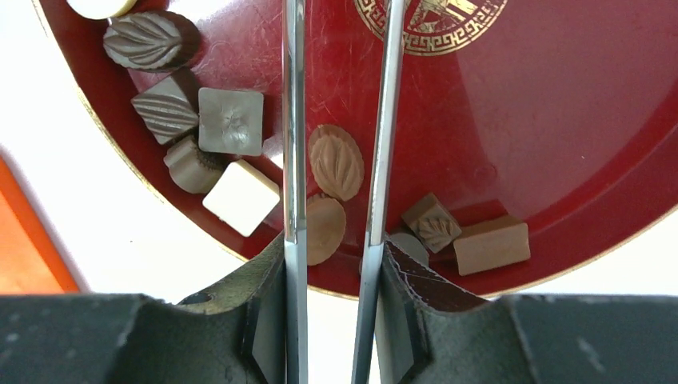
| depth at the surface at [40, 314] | 3 centimetres |
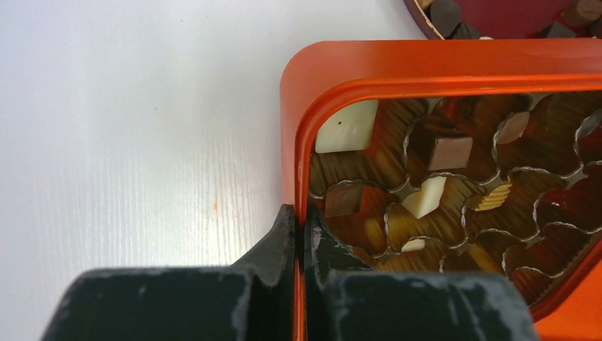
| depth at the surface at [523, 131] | 16 centimetres |
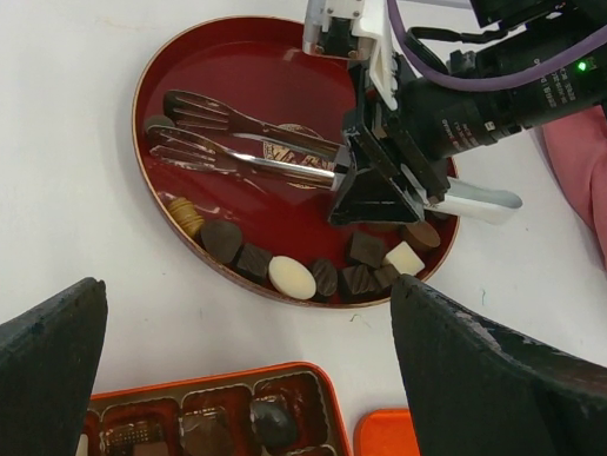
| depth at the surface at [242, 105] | 46 centimetres |
